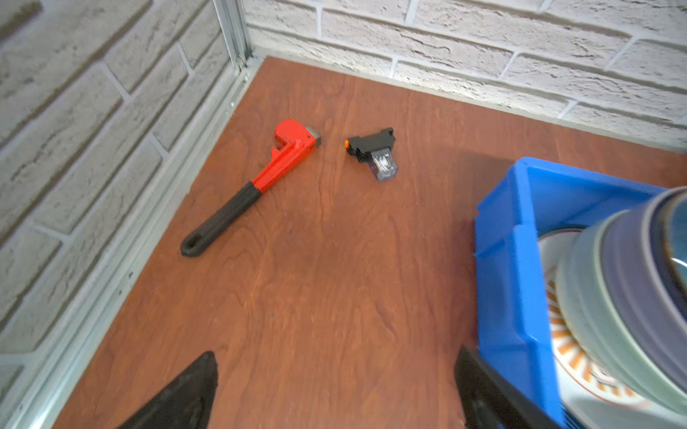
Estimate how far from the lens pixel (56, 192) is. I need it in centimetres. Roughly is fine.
About 24 cm.
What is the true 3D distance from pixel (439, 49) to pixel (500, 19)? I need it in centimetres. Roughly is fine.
It's about 9 cm.
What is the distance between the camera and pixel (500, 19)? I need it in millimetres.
Its depth is about 366 mm.
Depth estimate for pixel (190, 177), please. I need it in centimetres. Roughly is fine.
Around 33 cm.
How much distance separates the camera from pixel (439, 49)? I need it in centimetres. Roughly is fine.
About 41 cm from the camera.
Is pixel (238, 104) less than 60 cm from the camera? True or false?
True
